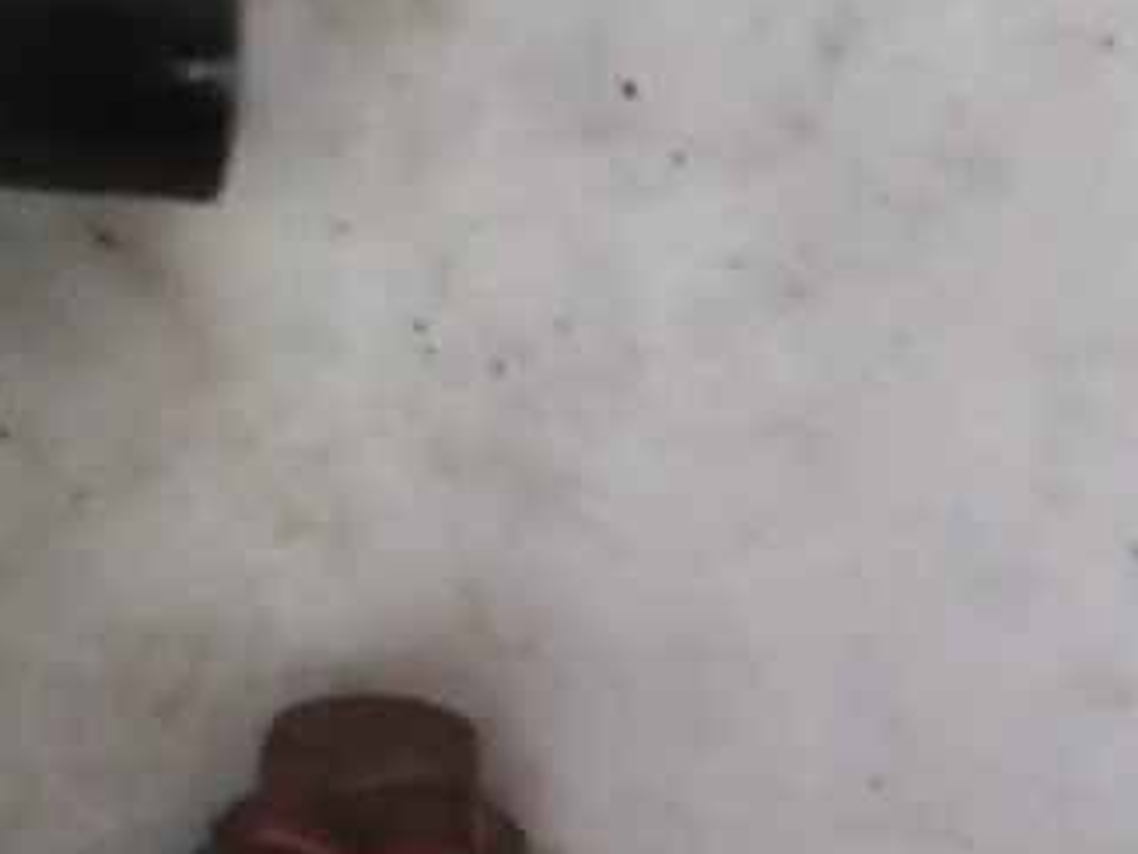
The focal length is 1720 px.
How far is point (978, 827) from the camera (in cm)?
13.1
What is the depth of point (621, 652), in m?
0.12
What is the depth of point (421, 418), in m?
0.12
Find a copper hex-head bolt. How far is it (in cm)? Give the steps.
Pixel: (372, 820)
Edge pixels: (232, 808), (498, 808)
Size in pixels = 498 - 232 = 266 px
Actual size ~ 1.7 cm
Depth = focal length * actual size / size in pixels = 1720 * 1.7 / 266 = 11.0 cm
